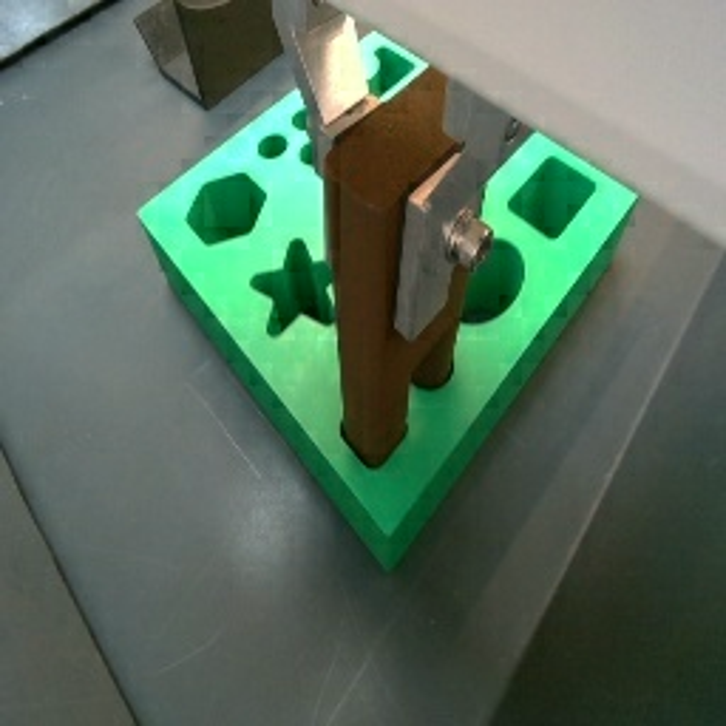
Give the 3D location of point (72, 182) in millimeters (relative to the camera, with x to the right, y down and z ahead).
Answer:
(-249, -122, 389)

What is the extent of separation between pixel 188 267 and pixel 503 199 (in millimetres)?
193

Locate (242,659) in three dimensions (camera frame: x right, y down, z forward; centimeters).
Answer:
(-5.5, 10.8, 21.7)

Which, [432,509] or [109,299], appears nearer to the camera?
[432,509]

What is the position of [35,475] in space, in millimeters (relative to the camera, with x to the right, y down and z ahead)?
(-194, 50, 267)

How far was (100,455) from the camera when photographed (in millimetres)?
270

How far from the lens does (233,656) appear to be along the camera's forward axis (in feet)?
0.714

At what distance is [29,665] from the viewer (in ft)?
0.641

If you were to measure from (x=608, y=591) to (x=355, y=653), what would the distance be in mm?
128

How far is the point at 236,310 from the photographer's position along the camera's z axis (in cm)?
24.7

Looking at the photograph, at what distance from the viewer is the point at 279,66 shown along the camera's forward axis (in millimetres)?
450

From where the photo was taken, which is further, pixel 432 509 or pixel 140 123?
pixel 140 123

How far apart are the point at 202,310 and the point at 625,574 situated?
25.5cm

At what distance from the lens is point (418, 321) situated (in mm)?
137

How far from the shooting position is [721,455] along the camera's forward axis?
9.69 inches

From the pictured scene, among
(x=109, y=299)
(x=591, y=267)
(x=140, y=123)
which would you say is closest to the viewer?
(x=591, y=267)

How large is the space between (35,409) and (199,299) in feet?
0.436

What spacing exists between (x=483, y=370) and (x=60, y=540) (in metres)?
0.243

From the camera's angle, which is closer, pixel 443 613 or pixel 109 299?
pixel 443 613

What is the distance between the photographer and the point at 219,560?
9.39 inches

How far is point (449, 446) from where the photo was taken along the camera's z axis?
20.5 centimetres

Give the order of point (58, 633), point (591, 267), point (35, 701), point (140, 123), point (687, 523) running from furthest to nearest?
point (140, 123), point (591, 267), point (687, 523), point (58, 633), point (35, 701)

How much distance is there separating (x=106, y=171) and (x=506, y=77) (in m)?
0.416
